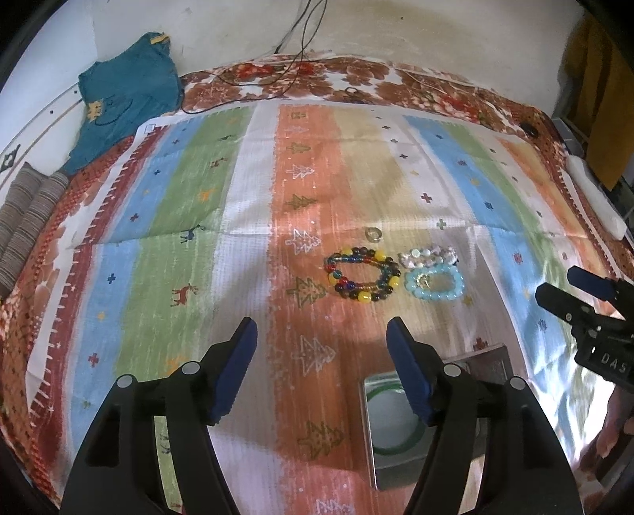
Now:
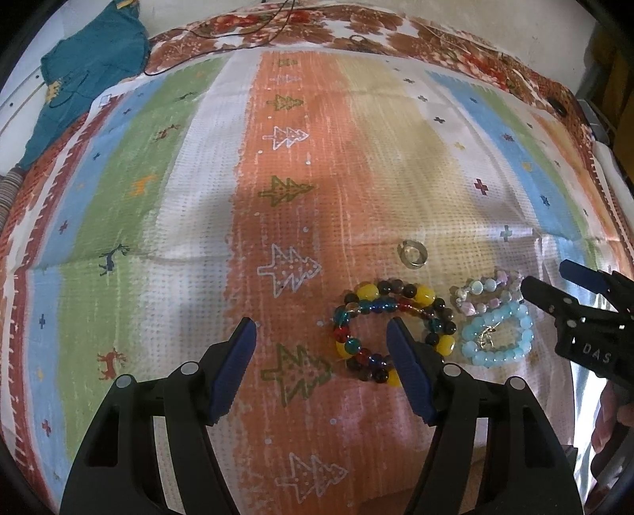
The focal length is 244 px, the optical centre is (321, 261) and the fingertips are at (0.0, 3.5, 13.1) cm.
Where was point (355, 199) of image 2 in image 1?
[341, 206]
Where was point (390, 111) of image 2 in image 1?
[368, 152]
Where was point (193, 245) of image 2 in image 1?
[248, 227]
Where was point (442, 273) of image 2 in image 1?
[393, 245]
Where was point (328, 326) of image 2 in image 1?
[324, 269]
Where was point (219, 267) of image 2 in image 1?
[263, 239]
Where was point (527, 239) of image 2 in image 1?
[460, 227]
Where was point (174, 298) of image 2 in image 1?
[236, 253]
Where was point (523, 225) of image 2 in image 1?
[457, 219]
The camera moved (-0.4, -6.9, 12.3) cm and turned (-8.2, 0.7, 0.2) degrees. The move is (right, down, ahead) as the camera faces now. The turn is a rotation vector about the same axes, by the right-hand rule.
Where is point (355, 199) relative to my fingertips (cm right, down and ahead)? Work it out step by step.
Match in image 1: (341, 206)
Lens distortion: small
Without the rotation = (341, 206) rotated by (8.2, -0.7, -0.2) degrees = (339, 168)
Parallax in y = 168 - 199 = -31 px
Pixels from centre = 168 - 261 = -93 px
Depth = (focal length * move down - pixels from centre * move ahead) / parallax = (244 * (-6.9) - (-93) * 12.3) / (-31) = (-1683.6 - (-1143.9)) / (-31) = -539.7 / (-31) = 17.4 cm
Right of the camera = (x - centre x) * depth / focal length = (355 - 321) * 17.4 / 244 = 2.4 cm
Down from the camera = (y - centre y) * depth / focal length = (199 - 261) * 17.4 / 244 = -4.4 cm
Offset = (right, down, depth) - fingertips = (2.4, -4.4, 17.4) - (0.0, 3.5, 13.1) = (2.4, -7.9, 4.3) cm
Between the fingers? no
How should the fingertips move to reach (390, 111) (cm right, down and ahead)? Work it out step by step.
Match in image 1: (368, 152)
Lens distortion: too large to triangulate
Depth by eye ≈ 23.4 cm
Right of the camera ≈ 7.9 cm
Down from the camera ≈ -17.2 cm
Offset = (right, down, depth) - fingertips = (7.9, -17.2, 23.4) - (0.0, 3.5, 13.1) = (7.9, -20.7, 10.3) cm
Between the fingers? no
